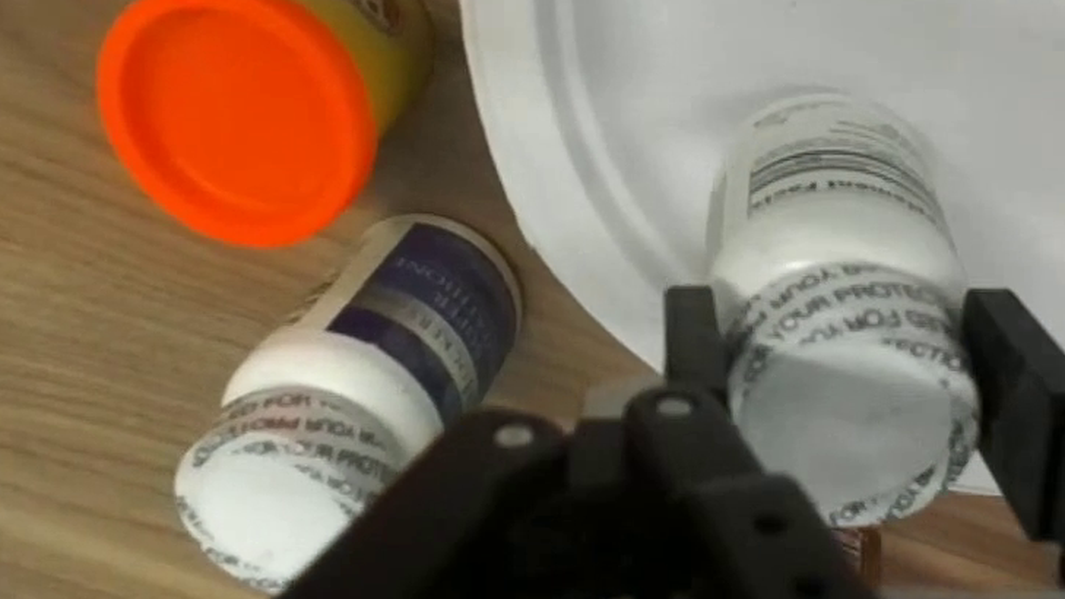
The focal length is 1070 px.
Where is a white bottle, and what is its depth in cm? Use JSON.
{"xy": [374, 365], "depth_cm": 20.6}
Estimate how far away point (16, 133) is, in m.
0.270
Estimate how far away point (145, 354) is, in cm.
29.5
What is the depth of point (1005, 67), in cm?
21.5
